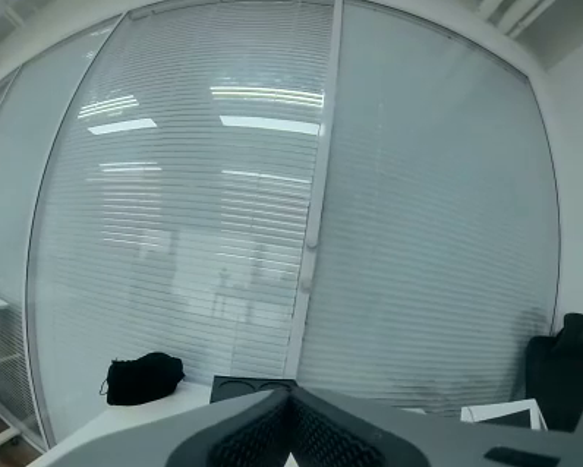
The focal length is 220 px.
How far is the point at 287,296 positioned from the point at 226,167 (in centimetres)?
39.6

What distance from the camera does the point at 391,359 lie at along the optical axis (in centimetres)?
52.0

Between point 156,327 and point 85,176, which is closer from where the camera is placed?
point 156,327

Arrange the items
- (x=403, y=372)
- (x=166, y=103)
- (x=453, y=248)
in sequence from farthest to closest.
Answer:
(x=166, y=103) → (x=453, y=248) → (x=403, y=372)

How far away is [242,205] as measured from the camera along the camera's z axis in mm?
594

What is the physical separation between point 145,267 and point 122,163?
36.4cm

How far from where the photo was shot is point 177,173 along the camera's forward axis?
2.012 feet

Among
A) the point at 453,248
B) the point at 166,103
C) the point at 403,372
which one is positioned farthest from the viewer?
the point at 166,103

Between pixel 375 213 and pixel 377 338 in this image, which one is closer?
pixel 377 338

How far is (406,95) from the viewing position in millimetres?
701

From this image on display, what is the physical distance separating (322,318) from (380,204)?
0.352 metres

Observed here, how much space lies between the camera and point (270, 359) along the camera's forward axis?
50.9 cm

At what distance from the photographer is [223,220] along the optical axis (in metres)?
0.585

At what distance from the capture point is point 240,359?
50.8 centimetres

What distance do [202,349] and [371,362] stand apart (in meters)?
0.468

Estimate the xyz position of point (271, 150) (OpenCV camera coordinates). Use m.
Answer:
(-0.054, -0.238, 0.630)

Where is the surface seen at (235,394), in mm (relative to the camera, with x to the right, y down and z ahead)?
(-113, 316, 353)

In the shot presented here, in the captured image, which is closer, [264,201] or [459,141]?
[264,201]

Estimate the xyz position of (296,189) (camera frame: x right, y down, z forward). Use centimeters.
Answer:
(1.4, -11.9, 60.6)

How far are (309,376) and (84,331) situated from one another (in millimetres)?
747

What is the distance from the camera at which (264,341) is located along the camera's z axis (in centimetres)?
52.0

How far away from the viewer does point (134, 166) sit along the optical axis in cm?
61.9

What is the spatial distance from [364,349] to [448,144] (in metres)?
0.721
